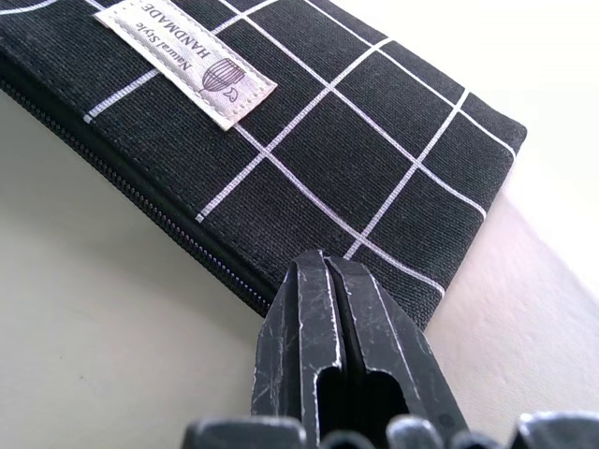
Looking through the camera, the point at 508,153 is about 6 inches away.
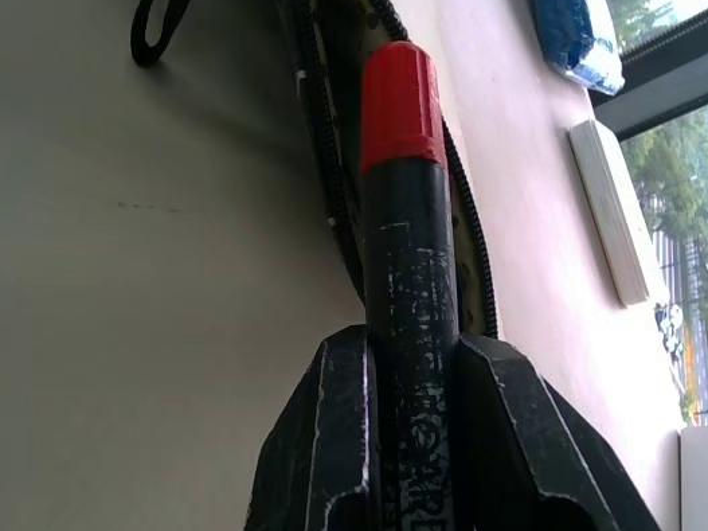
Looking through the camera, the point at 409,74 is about 4 inches away.
